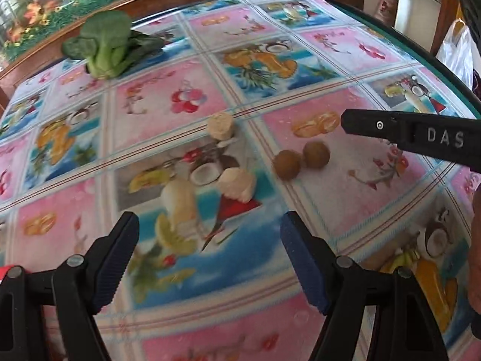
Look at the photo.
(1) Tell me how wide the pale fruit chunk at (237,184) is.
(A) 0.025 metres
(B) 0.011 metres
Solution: A
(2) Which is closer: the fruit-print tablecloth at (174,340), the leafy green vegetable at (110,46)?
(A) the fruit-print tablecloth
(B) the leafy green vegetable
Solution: A
